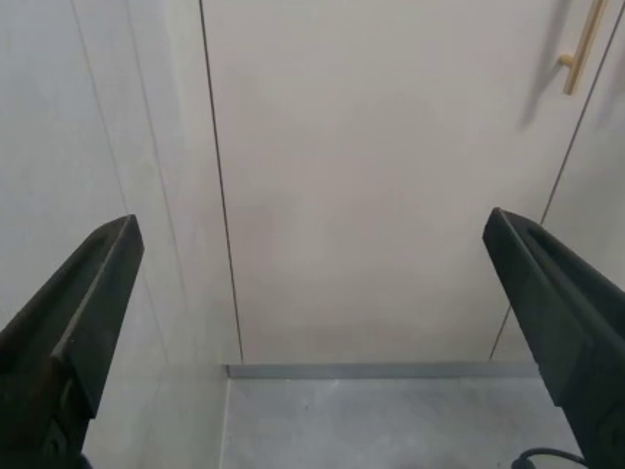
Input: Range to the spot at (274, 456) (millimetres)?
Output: 749 mm
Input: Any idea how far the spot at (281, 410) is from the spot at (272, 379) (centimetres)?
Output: 6.3 cm
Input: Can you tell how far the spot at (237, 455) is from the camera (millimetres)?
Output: 742 mm
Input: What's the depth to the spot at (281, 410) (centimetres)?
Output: 81.2 cm
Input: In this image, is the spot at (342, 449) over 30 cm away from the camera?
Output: Yes
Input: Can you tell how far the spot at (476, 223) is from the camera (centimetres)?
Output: 61.0 cm
